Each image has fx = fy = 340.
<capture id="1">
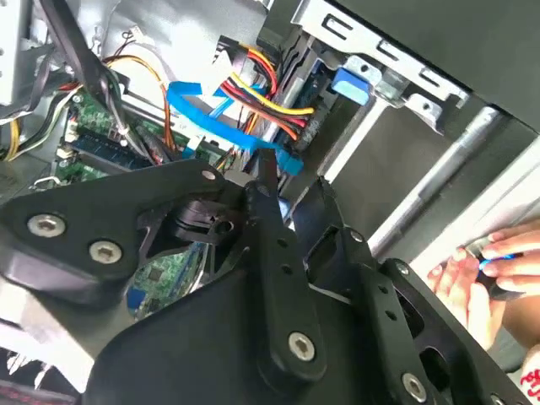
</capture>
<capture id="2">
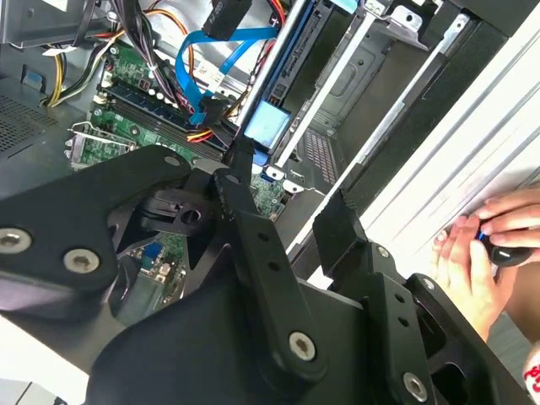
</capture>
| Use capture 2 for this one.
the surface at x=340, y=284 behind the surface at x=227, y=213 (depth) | 2.0 cm |
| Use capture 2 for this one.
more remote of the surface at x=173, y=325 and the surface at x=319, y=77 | the surface at x=319, y=77 |
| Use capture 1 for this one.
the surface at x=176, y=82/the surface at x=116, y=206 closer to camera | the surface at x=116, y=206 |
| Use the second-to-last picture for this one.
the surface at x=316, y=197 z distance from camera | 14.6 cm |
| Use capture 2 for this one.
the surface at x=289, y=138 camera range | 23.0 cm |
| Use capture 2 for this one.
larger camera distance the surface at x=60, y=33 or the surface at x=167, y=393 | the surface at x=60, y=33 |
